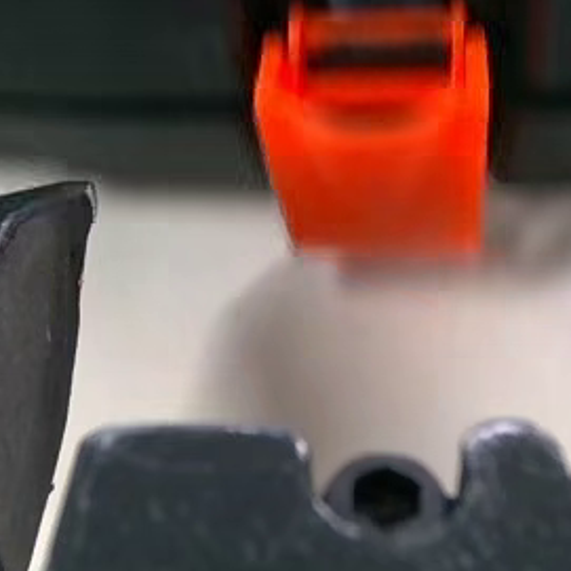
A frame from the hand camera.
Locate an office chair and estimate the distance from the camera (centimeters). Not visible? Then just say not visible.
not visible
Measure the width of the orange latch at (371, 129) from the image. Roughly is fine. Not visible? Then just say not visible.
Around 3 cm
